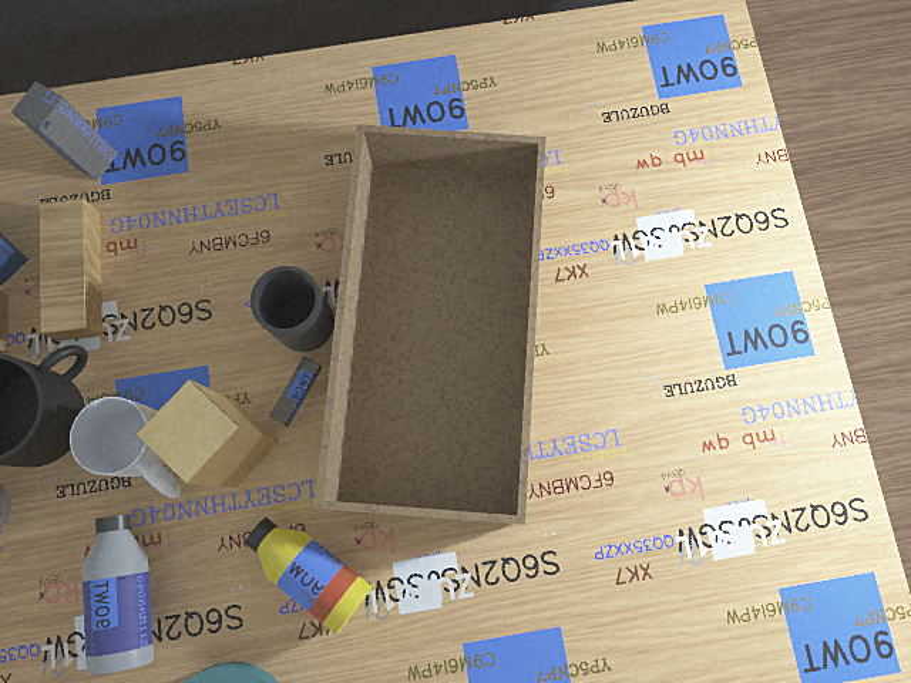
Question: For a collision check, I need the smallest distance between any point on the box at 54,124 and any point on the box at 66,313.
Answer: Approximately 3.5 cm

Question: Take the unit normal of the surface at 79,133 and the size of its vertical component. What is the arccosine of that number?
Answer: Approximately 90°

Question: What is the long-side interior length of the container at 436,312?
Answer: Approximately 34.6 cm

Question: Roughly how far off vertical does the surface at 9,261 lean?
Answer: Approximately 0°

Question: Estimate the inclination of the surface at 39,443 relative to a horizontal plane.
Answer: Approximately 90°

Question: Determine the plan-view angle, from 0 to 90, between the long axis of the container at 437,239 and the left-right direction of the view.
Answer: Approximately 86°

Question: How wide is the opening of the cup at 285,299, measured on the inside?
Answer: Approximately 5.5 cm

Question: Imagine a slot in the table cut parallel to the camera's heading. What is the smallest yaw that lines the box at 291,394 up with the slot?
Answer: Approximately 29°

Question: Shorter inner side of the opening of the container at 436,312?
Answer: Approximately 16.7 cm

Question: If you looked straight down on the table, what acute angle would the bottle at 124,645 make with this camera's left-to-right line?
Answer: Approximately 82°

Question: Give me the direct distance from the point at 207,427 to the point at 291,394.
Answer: Approximately 13.7 cm

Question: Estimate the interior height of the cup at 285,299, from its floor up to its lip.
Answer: Approximately 8.6 cm

